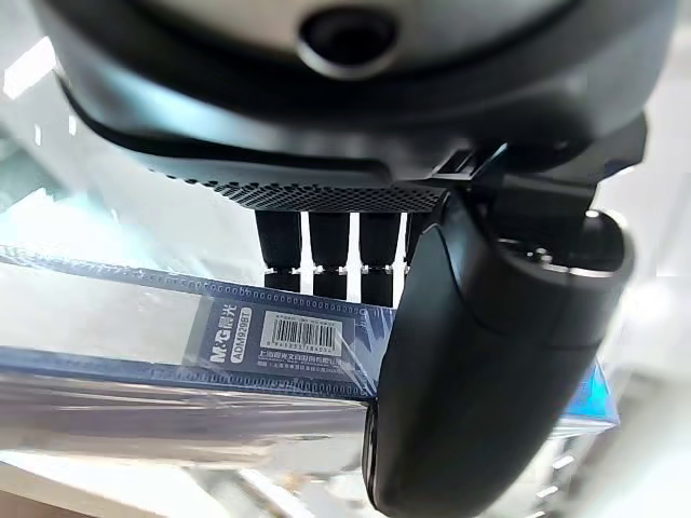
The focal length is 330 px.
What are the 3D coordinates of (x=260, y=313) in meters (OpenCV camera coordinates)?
(-0.032, 0.013, 0.103)

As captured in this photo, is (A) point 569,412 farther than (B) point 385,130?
Yes

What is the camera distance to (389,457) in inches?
3.25

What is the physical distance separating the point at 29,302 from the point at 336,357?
85 mm

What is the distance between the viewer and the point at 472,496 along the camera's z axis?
0.257 ft

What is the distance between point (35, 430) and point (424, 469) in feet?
0.354

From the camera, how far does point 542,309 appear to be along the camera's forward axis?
5.2cm

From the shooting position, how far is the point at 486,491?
0.255ft

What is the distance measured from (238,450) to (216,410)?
0.021 meters

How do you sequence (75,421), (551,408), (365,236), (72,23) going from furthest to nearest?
(365,236) → (75,421) → (551,408) → (72,23)

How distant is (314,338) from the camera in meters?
0.103

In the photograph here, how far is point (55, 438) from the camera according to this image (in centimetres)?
9.3

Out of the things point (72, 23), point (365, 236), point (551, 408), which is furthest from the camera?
point (365, 236)

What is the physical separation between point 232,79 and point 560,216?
0.185 feet

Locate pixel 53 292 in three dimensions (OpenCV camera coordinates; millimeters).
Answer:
(-86, 6, 91)

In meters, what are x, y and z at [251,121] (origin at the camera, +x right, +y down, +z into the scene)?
(-0.017, -0.023, 0.050)

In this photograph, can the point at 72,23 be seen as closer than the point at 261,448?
Yes

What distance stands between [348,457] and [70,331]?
0.091 metres

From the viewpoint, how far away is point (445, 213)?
0.061 meters

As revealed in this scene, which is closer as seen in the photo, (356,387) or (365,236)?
(356,387)

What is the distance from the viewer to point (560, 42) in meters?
0.042

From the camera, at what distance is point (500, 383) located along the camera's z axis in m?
0.061

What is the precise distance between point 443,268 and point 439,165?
1.9 centimetres
